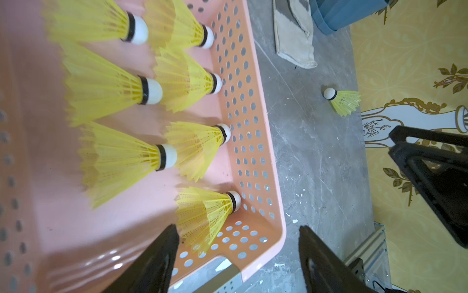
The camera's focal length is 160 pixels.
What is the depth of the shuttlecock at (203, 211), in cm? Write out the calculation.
Actual span ≈ 6.3 cm
Endpoints: (179, 194), (222, 226)
Span in the image = sqrt((222 - 179)^2 + (226 - 194)^2) = 54 px
Depth = focal length * actual span / span in the image = 160 * 6.3 / 54 = 18.7 cm
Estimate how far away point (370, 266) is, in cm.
46.2
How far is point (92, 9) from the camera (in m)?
0.133
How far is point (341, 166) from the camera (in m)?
0.434
